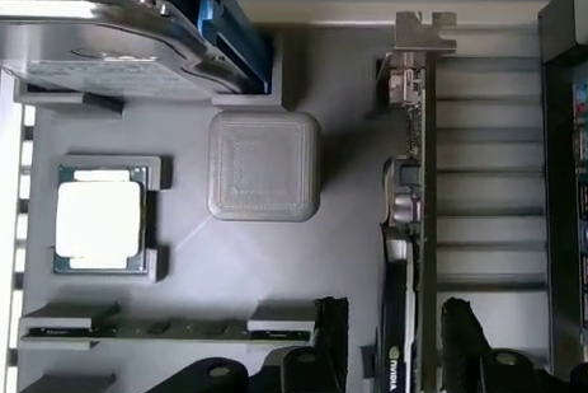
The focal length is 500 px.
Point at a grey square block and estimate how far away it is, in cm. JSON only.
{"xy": [263, 165], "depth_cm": 12.9}
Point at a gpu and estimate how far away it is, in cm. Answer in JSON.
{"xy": [404, 197], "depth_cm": 19.7}
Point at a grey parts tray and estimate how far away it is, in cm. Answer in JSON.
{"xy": [203, 274], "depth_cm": 26.3}
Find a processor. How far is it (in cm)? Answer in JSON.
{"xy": [99, 219], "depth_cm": 25.1}
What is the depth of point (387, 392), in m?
0.188
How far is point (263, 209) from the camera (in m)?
0.128
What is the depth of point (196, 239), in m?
0.264
